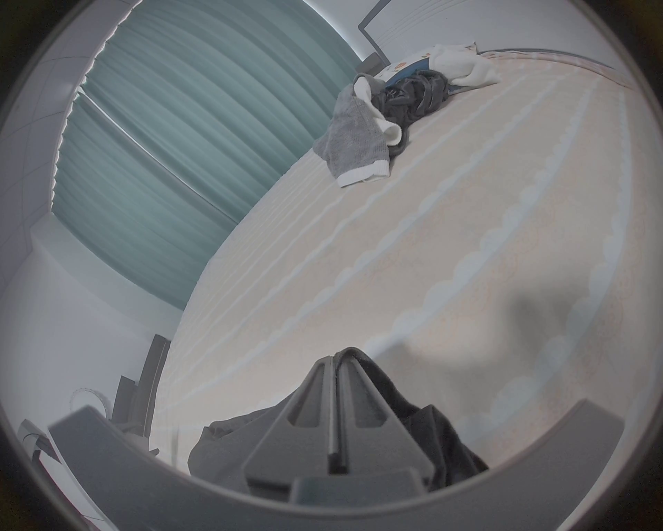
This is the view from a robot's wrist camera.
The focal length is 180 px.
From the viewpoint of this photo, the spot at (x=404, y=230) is 161 millimeters away.
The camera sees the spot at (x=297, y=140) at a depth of 1220 millimeters.
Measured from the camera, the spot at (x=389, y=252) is 158 millimeters away.
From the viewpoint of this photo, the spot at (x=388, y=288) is 140 millimeters away.
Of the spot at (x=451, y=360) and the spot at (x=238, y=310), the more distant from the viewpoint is the spot at (x=238, y=310).
